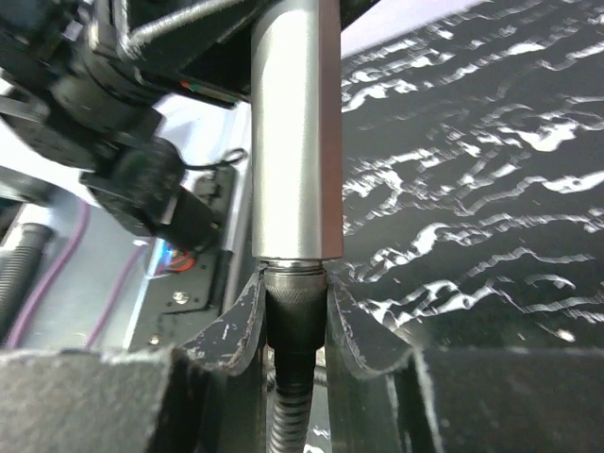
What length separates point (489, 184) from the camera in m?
0.32

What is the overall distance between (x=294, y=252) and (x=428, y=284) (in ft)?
0.72

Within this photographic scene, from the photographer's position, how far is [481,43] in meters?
0.41

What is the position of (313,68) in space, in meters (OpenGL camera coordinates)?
(0.002, 0.049, -0.111)

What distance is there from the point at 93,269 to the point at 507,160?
0.55 meters

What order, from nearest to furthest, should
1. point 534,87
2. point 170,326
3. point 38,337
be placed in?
point 534,87 → point 170,326 → point 38,337

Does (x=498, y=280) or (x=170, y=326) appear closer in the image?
(x=498, y=280)

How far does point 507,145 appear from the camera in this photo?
1.092 feet

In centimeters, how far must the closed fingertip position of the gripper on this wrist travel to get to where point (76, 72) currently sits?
17.6

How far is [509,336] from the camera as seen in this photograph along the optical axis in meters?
0.26

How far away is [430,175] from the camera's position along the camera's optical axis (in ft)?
1.17

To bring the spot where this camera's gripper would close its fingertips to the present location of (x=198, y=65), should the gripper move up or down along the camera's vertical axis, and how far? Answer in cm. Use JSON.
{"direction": "up", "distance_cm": 8.5}

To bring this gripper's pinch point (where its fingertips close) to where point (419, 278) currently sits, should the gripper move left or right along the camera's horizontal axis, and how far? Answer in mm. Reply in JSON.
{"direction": "right", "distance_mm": 97}

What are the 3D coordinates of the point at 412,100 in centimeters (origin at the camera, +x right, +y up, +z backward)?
(12.1, 14.7, -41.7)

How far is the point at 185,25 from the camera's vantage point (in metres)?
0.12

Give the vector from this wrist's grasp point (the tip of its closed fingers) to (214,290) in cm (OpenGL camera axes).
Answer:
(-9.7, -4.5, -25.2)

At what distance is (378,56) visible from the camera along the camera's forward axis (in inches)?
19.14

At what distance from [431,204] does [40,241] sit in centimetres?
63.4

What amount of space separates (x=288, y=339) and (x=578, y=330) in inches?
8.99

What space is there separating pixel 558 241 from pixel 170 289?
1.257 ft

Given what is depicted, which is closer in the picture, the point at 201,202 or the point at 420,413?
the point at 420,413

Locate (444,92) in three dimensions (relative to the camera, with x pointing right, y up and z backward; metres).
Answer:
(0.152, 0.151, -0.401)

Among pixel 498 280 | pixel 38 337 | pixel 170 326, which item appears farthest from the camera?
pixel 38 337

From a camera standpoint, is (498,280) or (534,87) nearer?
(498,280)

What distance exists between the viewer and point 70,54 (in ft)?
0.68

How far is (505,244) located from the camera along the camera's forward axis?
29.0 centimetres

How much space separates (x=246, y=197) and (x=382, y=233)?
0.637 feet
